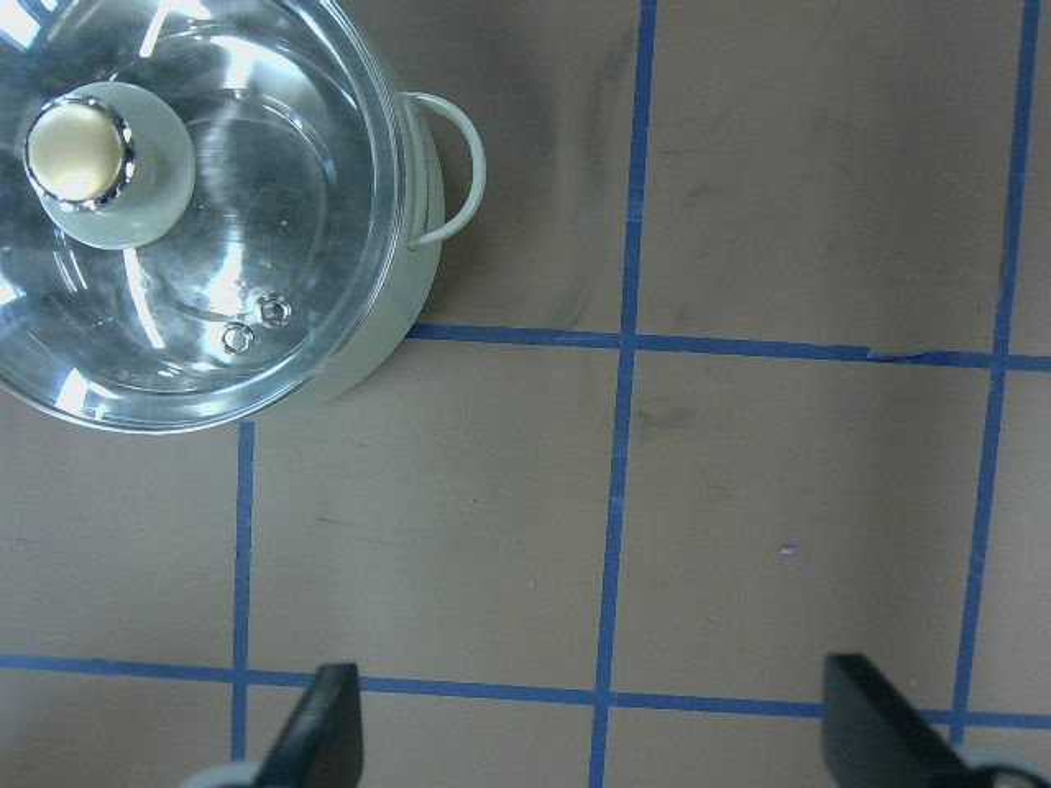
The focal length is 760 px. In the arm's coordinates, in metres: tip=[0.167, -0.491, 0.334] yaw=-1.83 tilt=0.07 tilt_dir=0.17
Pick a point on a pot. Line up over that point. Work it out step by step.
Pot: at (224, 229)
Where the gripper would land: (564, 466)
Gap right in the picture ≈ -0.165 m
Gap up in the picture ≈ 0.134 m
Picture right, in the arm's axes = (cos(yaw), sin(yaw)) = (cos(-1.83), sin(-1.83)) = (-0.256, -0.967)
Picture up, in the arm's axes = (-sin(yaw), cos(yaw)) = (0.967, -0.256)
Move = gap right × picture right + gap up × picture up = -0.165 × (-0.256, -0.967) + 0.134 × (0.967, -0.256) = (0.172, 0.125) m
Target = tip + move = (0.167, -0.491) + (0.172, 0.125) = (0.339, -0.366) m
Length of the move = √(0.172² + 0.125²) = 0.213 m
Already lined up (within 0.02 m)? 0.213 ≥ 0.02, so no
